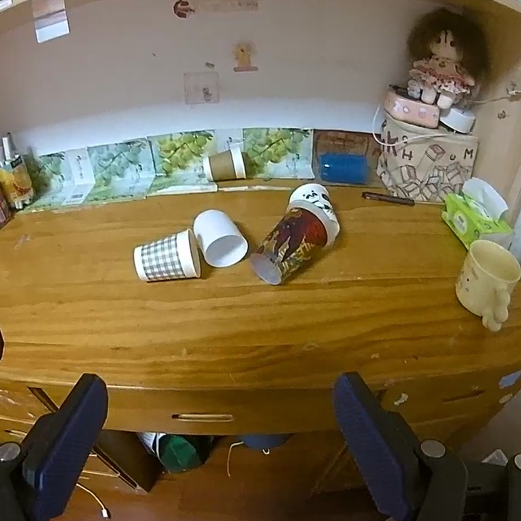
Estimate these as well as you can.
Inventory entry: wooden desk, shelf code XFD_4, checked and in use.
Question: Which is the more distant of the brown cup @ x=225, y=164 and the checked cup @ x=165, y=255? Answer in a sentence.
Answer: The farther one is the brown cup.

Question: Give me the range from the camera to the plain white cup @ x=218, y=238. Tell me briefly.
Answer: Close to 0.505m.

Question: Let me know the length of the tall printed cup @ x=292, y=240. Answer in a sentence.
Answer: It's 0.134m long.

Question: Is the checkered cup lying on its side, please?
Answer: Yes, it is.

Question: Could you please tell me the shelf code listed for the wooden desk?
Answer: The shelf code listed for the wooden desk is XFD_4.

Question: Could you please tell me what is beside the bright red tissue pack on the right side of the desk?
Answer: The tissue pack is green, not red; a mug is beside it.

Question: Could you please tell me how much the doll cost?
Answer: I can't tell the doll's price from a photo.

